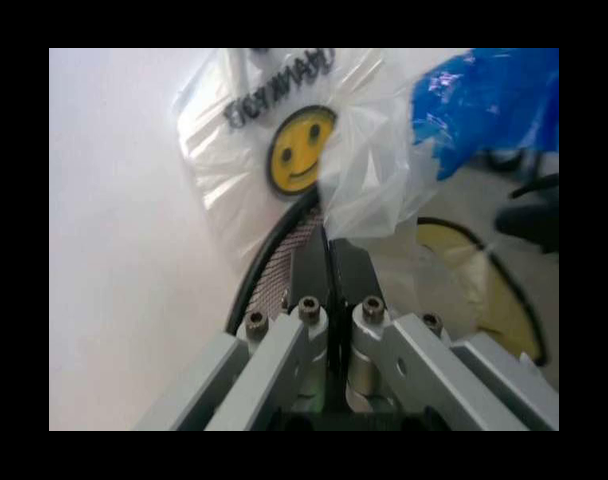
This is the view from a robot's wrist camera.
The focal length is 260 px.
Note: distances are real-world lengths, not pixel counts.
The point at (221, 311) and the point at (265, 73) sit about 11.5 inches from each other.
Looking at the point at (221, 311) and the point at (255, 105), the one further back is the point at (221, 311).
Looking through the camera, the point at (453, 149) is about 5.4 inches away.
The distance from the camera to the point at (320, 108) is 15.5 inches.
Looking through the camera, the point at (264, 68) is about 14.0 inches away.
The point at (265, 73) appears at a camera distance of 14.1 inches.
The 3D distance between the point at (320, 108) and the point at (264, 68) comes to 3.6 inches.
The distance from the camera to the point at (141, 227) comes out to 14.8 inches.
